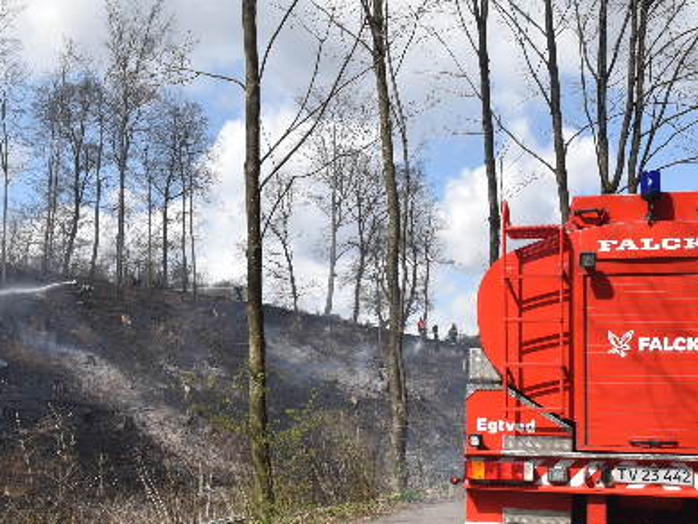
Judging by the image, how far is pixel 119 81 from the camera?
41.1m

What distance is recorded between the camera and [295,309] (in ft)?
161

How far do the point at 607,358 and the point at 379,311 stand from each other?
114 ft

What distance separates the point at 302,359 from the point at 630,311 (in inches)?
1459

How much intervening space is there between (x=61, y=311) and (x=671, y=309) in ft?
110

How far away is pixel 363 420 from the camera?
124 feet

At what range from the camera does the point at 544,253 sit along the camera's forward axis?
7847 mm

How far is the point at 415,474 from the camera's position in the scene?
20.0 meters

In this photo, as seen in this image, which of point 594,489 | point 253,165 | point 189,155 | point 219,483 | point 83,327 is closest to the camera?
point 594,489

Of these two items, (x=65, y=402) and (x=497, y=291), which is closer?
(x=497, y=291)

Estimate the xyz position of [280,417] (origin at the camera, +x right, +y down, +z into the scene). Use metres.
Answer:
(-2.55, 5.82, 34.91)

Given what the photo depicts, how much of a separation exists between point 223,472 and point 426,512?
14.6 metres

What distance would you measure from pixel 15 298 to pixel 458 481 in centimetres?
3239

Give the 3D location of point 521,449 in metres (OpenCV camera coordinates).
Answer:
(1.33, 1.46, 7.39)

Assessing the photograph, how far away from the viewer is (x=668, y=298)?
7.55 meters

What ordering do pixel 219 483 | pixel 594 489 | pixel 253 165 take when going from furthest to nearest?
pixel 219 483
pixel 253 165
pixel 594 489

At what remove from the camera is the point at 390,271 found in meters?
19.0

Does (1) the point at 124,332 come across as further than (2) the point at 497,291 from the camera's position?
Yes

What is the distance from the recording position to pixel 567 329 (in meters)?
7.65

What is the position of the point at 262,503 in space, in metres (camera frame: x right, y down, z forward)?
(-1.10, 3.10, 11.89)

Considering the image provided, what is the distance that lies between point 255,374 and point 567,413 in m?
5.79

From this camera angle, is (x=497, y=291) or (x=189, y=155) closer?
(x=497, y=291)

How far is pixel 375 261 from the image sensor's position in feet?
158
